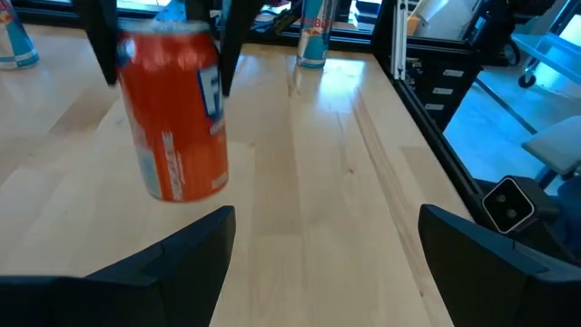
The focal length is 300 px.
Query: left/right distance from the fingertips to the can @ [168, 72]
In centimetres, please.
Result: For the can @ [168, 72]: 7.7 centimetres to the left.
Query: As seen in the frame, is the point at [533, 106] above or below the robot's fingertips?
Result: In the frame, the point at [533, 106] is above the robot's fingertips.
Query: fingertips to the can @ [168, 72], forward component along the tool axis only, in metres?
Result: 0.066 metres along the approach axis.
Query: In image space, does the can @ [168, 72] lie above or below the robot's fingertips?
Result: The can @ [168, 72] appears above the robot's fingertips in the camera image.
